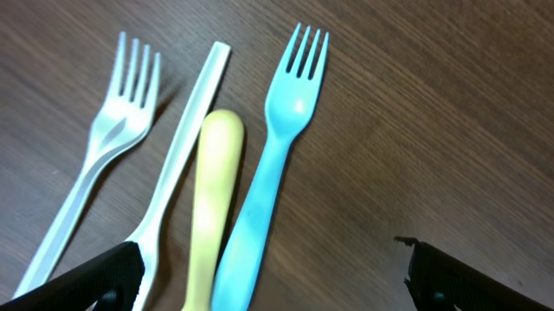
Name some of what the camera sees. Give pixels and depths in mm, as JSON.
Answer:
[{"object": "white handle", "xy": [187, 148], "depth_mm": 148}, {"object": "blue fork", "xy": [269, 164], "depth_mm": 145}, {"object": "yellow handle", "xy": [212, 199], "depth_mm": 145}, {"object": "table", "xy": [434, 103], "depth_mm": 156}]

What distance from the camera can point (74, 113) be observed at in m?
0.149

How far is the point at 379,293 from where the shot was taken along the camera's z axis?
159 mm

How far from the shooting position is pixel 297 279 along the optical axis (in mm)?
156

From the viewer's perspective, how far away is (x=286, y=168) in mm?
154

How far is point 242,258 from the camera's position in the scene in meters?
0.148

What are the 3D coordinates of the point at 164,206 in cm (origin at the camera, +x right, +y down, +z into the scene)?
(-6.0, 2.7, 14.9)

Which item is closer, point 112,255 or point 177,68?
point 112,255

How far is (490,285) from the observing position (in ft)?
0.210

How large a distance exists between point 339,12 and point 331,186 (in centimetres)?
9.5

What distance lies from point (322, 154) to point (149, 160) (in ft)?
0.307

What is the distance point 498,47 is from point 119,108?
0.210 m

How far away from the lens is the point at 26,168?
0.149 metres

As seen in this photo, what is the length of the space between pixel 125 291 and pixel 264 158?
0.083 meters

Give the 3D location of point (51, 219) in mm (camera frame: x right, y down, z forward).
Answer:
(-122, 34, 150)

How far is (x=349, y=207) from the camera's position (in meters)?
0.156

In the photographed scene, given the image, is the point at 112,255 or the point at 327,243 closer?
the point at 112,255
